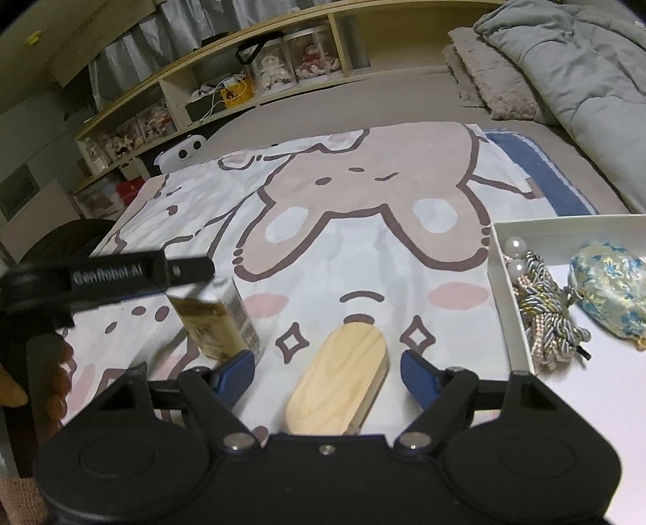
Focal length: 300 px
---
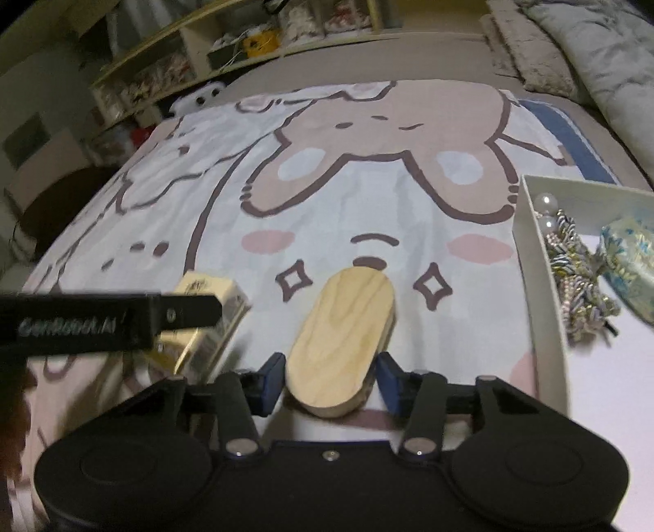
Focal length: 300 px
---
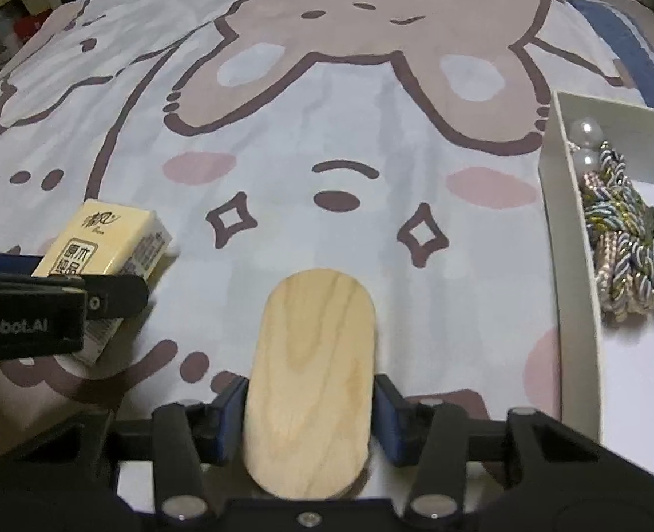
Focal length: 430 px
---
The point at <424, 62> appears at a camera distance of two hundred eighty-two millimetres.
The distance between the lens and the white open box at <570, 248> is one hundred fifty-two millimetres.
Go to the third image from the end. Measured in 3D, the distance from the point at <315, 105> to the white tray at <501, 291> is seven hundred seventy-eight millimetres.
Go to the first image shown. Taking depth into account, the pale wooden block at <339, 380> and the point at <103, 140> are one thousand seven hundred seventy-seven millimetres apart.
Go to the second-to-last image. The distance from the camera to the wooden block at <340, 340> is one hundred forty millimetres.
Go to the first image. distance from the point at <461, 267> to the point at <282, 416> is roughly one hundred eighty-seven millimetres
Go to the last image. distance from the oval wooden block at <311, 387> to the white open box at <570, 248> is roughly one hundred fifteen millimetres
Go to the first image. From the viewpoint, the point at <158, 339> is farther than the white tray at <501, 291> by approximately seventy-seven millimetres.
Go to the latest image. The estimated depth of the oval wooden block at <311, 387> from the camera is one hundred twenty-eight millimetres.
